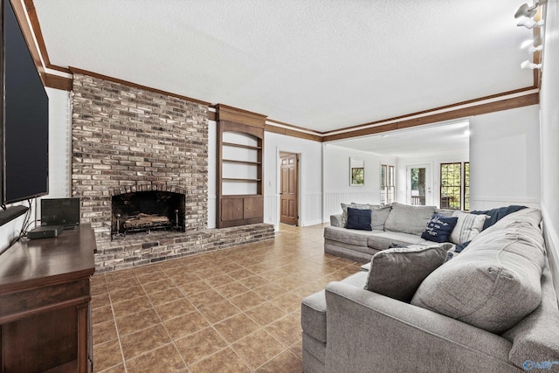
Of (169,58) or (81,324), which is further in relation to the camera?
(169,58)

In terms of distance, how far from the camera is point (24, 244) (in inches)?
63.9

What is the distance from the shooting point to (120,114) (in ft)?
12.4

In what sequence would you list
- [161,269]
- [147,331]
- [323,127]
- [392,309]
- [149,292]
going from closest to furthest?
[392,309] → [147,331] → [149,292] → [161,269] → [323,127]

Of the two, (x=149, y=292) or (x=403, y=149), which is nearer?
(x=149, y=292)

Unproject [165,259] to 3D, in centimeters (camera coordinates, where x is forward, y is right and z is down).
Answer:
(383, -174, 112)

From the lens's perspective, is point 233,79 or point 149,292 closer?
point 149,292

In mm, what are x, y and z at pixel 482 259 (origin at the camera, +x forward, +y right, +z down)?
(1028, 832, 301)

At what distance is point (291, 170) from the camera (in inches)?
276

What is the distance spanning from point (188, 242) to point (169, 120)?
2083 millimetres

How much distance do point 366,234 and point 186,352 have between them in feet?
9.14

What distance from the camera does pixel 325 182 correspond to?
24.2 feet

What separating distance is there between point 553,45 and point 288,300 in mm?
2673

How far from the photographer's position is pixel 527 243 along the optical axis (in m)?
1.27

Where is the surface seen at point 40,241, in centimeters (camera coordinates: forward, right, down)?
(172, -163, 38)

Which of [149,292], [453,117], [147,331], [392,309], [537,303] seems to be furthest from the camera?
[453,117]

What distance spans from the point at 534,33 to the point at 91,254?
4236mm

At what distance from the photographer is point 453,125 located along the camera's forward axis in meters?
5.36

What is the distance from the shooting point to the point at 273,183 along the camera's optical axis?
6.14 m

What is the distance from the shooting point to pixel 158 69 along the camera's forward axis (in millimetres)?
3336

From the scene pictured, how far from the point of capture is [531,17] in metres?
2.05

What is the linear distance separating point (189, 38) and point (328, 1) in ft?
4.73

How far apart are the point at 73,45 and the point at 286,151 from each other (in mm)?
4458
